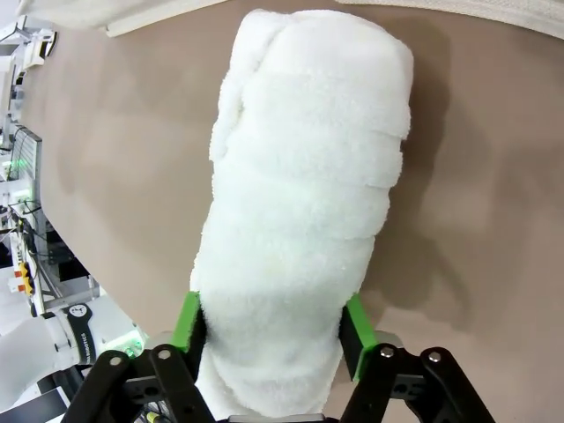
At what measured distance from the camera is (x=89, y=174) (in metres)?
0.35

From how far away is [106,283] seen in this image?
36.5cm

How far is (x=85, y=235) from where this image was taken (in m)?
0.39

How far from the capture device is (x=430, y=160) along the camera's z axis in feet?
0.45

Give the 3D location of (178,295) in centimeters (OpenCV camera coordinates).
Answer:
(-9.2, 6.8, 26.7)

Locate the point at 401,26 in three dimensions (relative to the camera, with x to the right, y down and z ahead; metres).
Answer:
(0.059, -0.096, 0.132)

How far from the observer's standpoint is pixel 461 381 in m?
0.08

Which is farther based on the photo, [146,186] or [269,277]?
[146,186]

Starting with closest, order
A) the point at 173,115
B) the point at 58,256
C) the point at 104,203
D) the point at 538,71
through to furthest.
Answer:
the point at 538,71, the point at 173,115, the point at 104,203, the point at 58,256

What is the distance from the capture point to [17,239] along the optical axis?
1.28 m

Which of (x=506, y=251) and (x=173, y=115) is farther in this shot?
(x=173, y=115)

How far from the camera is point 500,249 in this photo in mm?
122

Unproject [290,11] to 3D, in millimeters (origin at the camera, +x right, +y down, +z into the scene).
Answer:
(5, -126, 166)

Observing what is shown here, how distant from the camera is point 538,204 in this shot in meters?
0.11

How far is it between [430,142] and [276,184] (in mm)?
81

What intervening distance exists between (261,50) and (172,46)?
0.18 metres

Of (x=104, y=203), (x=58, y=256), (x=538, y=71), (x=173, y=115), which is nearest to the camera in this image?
(x=538, y=71)

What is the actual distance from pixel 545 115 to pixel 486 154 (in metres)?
0.04

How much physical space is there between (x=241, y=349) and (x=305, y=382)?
3.3cm

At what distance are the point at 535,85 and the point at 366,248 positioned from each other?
109 millimetres

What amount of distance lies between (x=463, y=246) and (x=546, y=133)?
67mm

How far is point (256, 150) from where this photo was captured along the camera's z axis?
0.341 feet
